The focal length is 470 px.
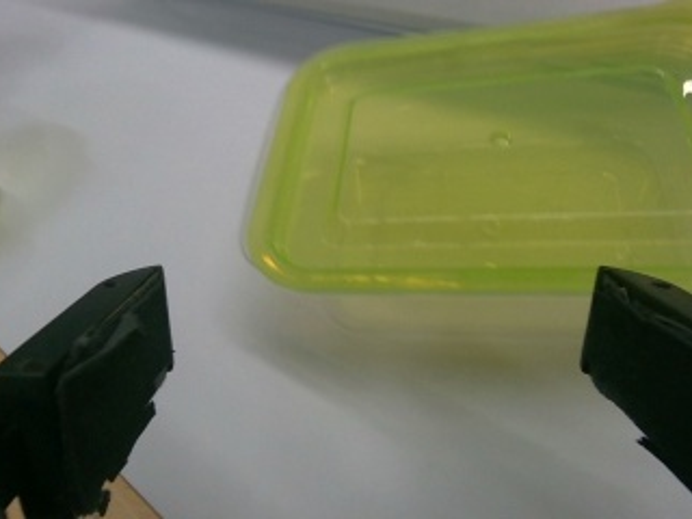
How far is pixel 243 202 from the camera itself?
0.736ft

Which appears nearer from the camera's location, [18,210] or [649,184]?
[649,184]

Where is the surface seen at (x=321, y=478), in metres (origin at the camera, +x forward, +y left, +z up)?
(0.154, 0.008, -0.072)

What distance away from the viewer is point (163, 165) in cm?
24.9

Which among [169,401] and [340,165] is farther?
[340,165]

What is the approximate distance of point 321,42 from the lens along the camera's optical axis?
278 millimetres

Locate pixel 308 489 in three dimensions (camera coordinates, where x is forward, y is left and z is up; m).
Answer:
(0.153, 0.012, -0.076)

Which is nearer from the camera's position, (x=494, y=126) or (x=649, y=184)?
(x=649, y=184)

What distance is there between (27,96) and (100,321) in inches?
12.84

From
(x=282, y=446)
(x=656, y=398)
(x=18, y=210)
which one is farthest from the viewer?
(x=18, y=210)

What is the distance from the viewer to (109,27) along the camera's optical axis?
1.118 feet

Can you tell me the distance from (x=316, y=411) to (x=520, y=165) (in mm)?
132

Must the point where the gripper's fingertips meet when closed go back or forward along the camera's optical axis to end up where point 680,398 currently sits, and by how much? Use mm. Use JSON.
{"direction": "back", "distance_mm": 41}

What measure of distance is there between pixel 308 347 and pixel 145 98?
201 mm

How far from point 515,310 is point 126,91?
0.27 meters

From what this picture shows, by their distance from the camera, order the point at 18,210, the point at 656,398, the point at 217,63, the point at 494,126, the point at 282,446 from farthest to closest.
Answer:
the point at 217,63
the point at 18,210
the point at 494,126
the point at 282,446
the point at 656,398

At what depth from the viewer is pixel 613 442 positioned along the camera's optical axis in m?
0.14

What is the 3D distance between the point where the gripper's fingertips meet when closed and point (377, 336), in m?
0.07

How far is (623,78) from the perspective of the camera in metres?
0.21

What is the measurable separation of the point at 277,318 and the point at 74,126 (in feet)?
0.66

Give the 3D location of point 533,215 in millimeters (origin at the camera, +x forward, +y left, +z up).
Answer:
(189, -74, 18)

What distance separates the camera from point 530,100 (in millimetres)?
221

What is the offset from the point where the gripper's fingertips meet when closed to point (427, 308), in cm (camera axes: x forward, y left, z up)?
(6.6, -2.5, -1.2)

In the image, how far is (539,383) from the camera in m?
0.16

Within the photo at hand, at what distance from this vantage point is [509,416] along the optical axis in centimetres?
15.4

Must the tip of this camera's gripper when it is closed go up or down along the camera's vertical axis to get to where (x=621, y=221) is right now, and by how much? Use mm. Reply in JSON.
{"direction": "up", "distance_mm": 21}

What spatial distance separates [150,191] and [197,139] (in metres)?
0.04
